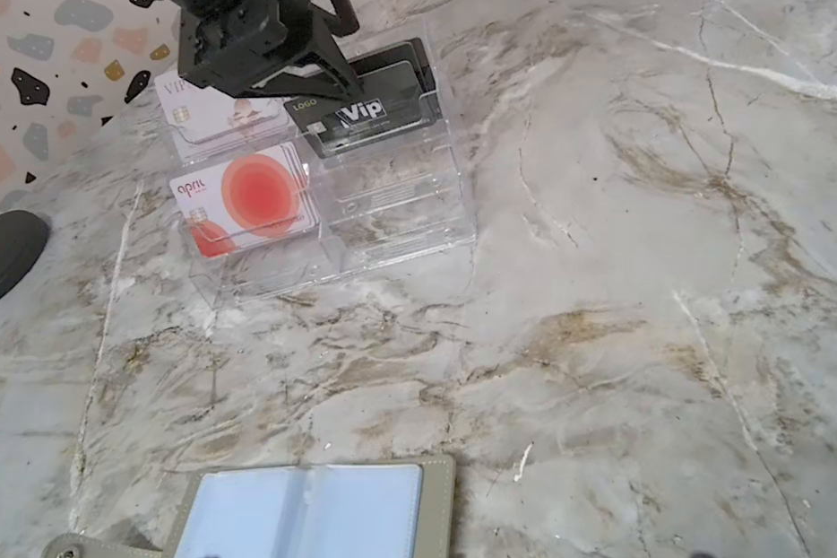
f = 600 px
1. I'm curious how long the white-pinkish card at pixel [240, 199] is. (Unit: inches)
3.6 inches
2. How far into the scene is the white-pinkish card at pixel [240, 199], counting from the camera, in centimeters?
40.8 centimeters
